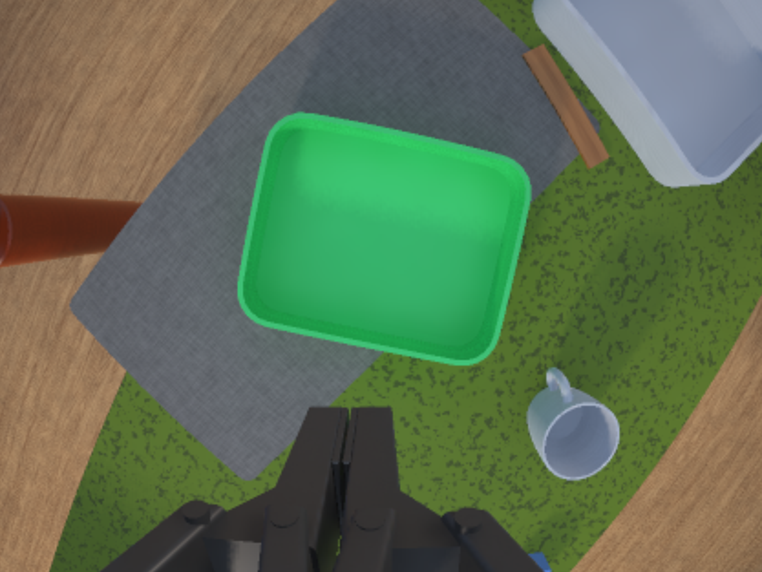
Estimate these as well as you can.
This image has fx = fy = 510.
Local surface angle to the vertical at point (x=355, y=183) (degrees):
90 deg
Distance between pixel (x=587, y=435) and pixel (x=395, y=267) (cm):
27 cm
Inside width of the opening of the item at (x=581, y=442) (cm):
8 cm
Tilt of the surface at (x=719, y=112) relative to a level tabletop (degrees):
0 deg
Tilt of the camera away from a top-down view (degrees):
7 deg
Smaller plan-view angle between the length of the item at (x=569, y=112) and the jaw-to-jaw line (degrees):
60 deg
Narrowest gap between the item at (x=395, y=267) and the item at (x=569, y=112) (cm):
8 cm
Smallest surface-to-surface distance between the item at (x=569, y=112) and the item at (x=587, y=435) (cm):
21 cm
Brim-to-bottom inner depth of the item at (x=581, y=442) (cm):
8 cm
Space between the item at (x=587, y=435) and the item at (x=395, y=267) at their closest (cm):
7 cm
